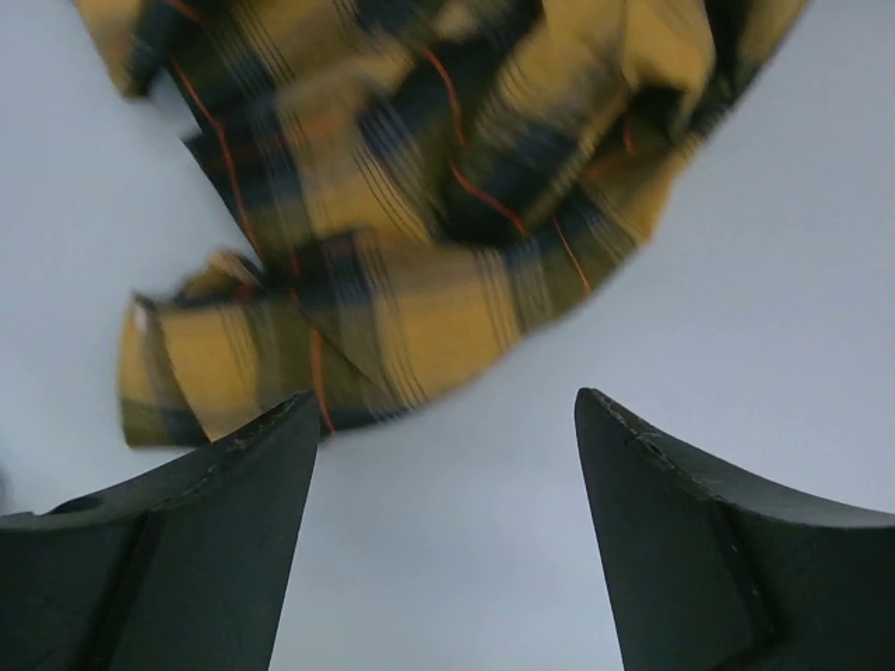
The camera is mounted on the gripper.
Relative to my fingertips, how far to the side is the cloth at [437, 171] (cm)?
0.7 to the left
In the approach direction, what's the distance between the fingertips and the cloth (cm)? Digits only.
13.1
